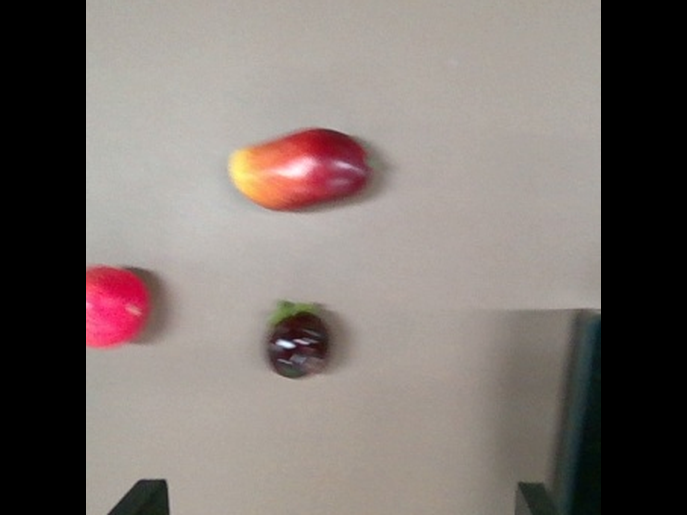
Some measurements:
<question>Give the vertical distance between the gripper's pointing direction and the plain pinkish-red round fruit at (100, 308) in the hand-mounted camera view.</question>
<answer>Up: 16 millimeters</answer>
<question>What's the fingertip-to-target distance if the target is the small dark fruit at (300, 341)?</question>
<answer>344 millimeters</answer>
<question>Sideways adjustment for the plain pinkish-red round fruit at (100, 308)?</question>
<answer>Left: 235 millimeters</answer>
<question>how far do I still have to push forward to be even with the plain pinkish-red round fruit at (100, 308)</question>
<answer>352 millimeters</answer>
